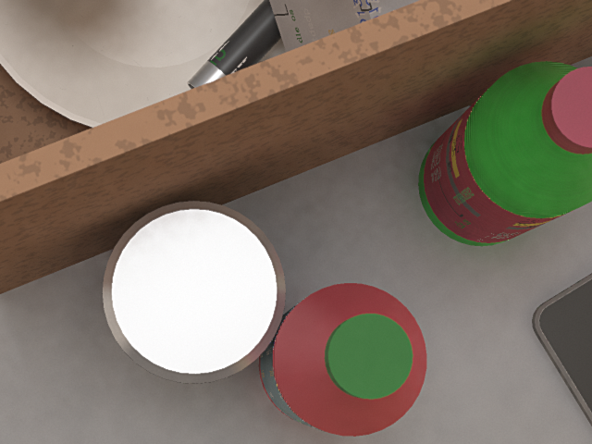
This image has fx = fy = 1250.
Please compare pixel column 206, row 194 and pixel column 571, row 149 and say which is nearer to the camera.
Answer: Pixel column 571, row 149
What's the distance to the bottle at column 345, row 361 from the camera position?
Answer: Approx. 43.8 cm
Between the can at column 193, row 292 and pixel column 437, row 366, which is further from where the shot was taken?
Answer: Pixel column 437, row 366
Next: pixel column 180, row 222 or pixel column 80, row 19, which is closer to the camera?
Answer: Pixel column 180, row 222
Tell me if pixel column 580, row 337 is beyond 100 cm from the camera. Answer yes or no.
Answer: No
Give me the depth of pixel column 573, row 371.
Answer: Approx. 61.2 cm
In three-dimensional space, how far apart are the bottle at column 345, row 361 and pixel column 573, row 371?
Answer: Approx. 21.2 cm
